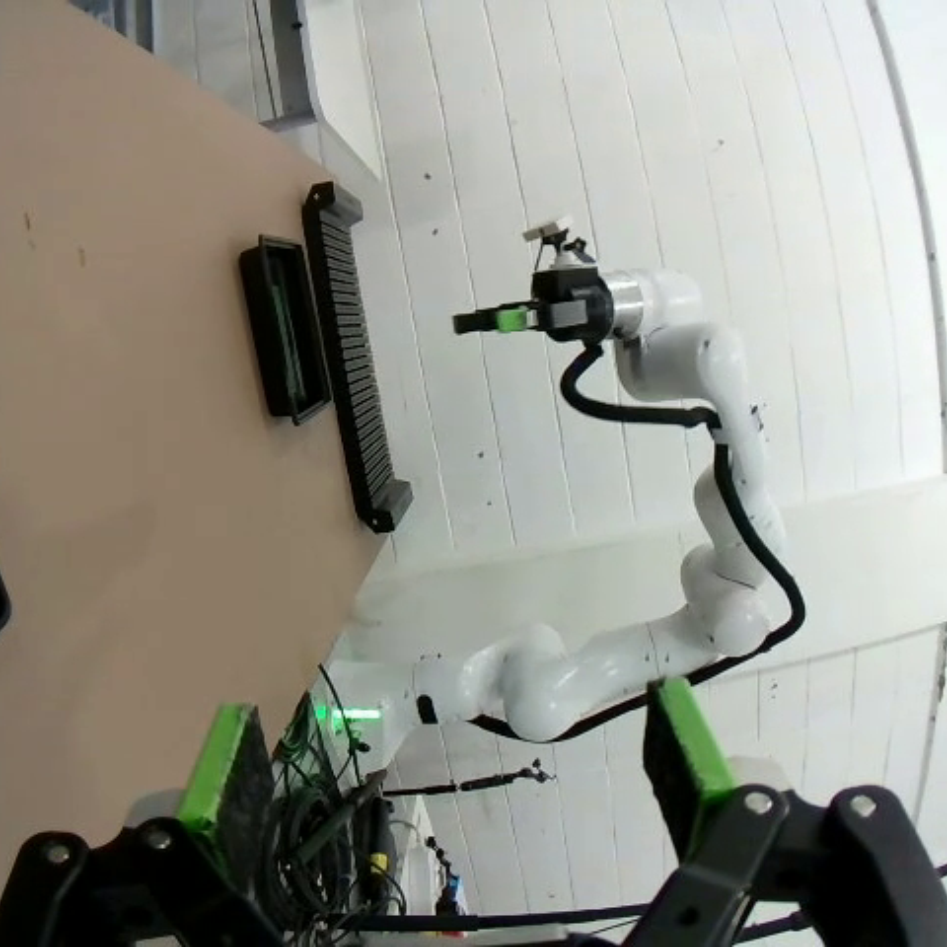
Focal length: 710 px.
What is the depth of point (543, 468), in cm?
217.3
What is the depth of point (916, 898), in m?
0.069
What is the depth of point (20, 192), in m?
0.312
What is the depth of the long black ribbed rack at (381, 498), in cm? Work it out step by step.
True size ≈ 48.1 cm
Edges: (325, 182), (387, 532)
Size in pixels = √((387 − 325)² + (532 − 182)²) = 355 px
Distance = focal length × true size / size in pixels = 710 × 48.1 / 355 = 96.2 cm
